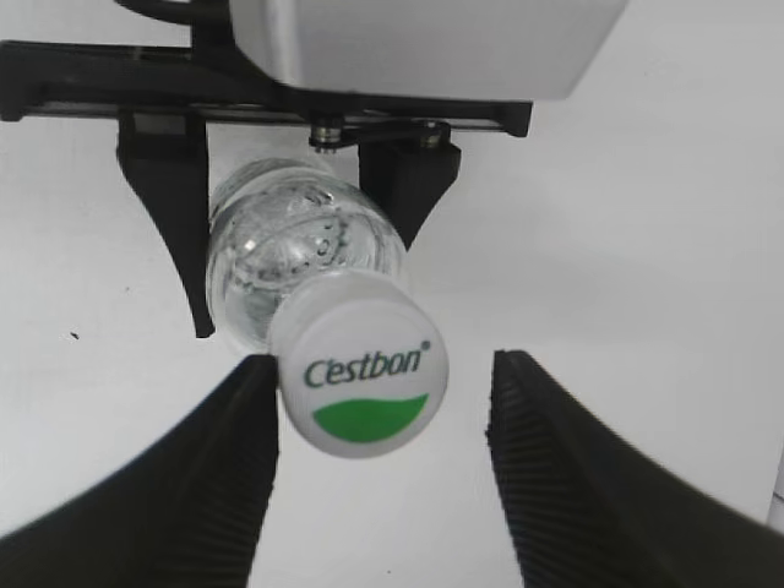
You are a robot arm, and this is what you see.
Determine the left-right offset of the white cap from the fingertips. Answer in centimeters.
Left 0.5 cm.
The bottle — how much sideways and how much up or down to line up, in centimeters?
Left 2.3 cm; up 1.3 cm.
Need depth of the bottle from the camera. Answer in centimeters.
About 15.0 cm.
